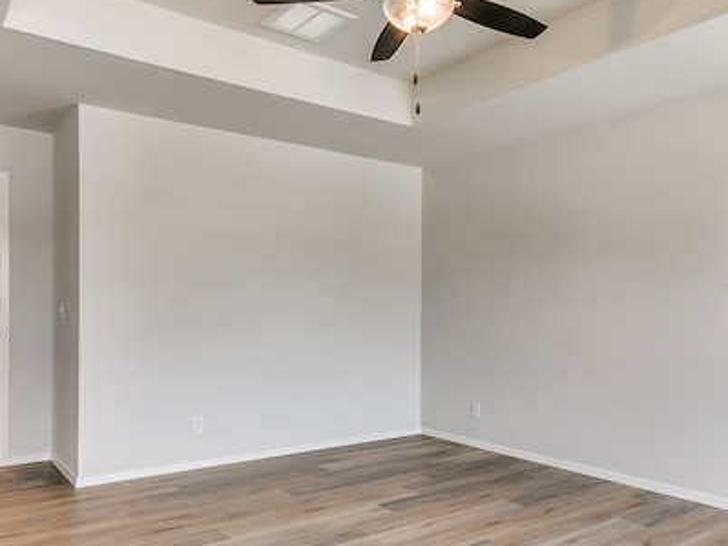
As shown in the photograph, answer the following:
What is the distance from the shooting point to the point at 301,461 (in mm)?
4481

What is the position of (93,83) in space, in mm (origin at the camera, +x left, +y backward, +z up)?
(1565, -3399, 1094)

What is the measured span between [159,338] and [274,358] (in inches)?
37.7

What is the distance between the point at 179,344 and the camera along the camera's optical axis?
4144 millimetres

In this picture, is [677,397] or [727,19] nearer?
[727,19]

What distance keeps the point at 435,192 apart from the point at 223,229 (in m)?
2.08

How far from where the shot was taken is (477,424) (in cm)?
512

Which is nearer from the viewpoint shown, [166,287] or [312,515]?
[312,515]

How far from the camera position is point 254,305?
456 centimetres

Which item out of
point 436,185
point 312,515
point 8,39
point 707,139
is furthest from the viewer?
point 436,185

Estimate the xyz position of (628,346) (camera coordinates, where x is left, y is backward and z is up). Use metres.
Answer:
(-1.72, -4.22, -0.50)

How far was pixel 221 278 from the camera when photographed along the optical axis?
438 centimetres

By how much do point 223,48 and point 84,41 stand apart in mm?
797

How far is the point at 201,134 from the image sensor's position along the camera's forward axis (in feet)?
14.1

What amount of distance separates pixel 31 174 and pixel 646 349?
4450 mm

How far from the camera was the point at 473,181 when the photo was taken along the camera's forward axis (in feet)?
17.3

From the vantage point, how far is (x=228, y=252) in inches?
174

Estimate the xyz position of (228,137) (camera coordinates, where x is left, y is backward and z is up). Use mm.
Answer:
(1014, -4460, 995)

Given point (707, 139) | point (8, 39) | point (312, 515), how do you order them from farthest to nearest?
point (707, 139), point (312, 515), point (8, 39)

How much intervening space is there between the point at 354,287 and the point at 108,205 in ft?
7.08

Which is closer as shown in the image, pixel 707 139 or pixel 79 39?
pixel 79 39

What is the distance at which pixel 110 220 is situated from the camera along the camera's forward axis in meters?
3.87

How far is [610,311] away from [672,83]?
4.77 ft
